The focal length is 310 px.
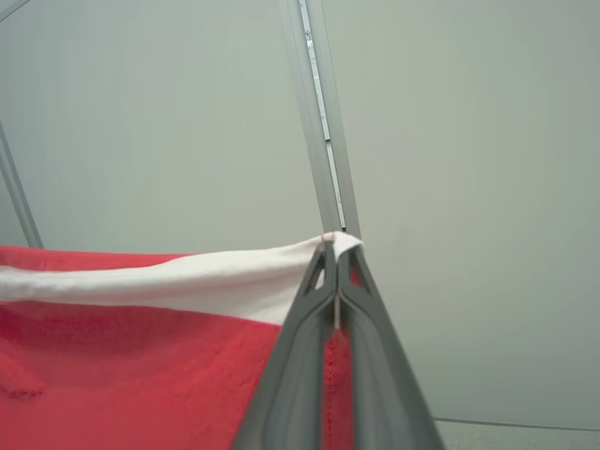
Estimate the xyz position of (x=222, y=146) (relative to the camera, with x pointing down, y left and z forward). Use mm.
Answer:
(-144, 139, 584)

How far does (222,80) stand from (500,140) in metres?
0.454

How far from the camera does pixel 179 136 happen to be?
0.613 meters

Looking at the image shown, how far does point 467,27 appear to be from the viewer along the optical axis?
14.97 inches

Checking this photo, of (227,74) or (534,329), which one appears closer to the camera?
(534,329)

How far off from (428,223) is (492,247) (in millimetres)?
99

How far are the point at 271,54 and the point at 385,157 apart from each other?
25.0cm

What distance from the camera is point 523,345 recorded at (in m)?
0.459

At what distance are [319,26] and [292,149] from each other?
0.616ft

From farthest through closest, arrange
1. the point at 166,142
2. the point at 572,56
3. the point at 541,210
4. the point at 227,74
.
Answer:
the point at 166,142
the point at 227,74
the point at 541,210
the point at 572,56

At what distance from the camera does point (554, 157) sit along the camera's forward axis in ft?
1.234

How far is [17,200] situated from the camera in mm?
864

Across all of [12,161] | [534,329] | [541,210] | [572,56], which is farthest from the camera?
[12,161]

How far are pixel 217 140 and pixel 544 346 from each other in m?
0.651

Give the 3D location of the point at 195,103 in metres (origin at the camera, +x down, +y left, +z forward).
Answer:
(-0.222, 0.187, 0.580)

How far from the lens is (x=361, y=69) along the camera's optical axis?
0.447 m

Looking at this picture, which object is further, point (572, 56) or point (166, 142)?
point (166, 142)

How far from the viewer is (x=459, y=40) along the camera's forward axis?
387 millimetres

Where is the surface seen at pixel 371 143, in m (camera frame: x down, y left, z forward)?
(-0.126, -0.112, 0.468)

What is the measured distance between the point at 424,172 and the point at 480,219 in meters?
0.107

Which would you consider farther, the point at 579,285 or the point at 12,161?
the point at 12,161

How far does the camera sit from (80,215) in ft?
2.573

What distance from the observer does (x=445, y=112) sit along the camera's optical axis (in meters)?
0.416
